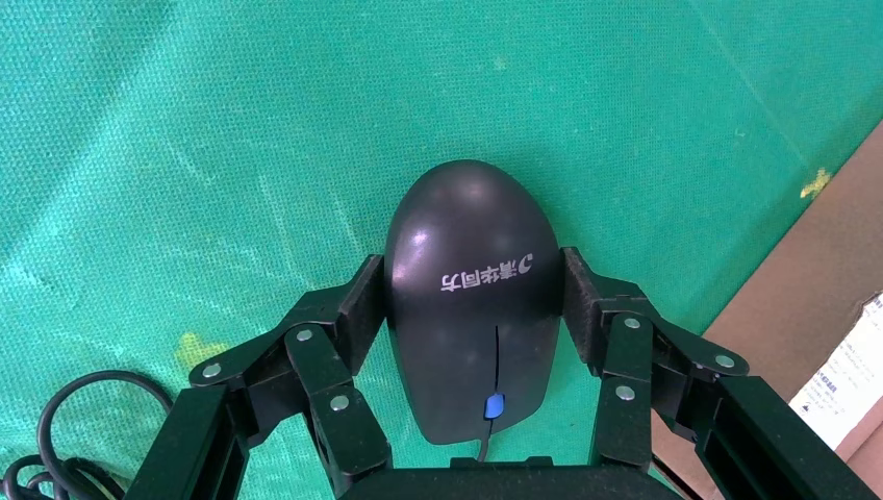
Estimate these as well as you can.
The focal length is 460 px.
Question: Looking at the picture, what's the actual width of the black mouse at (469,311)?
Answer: Roughly 2.2 in.

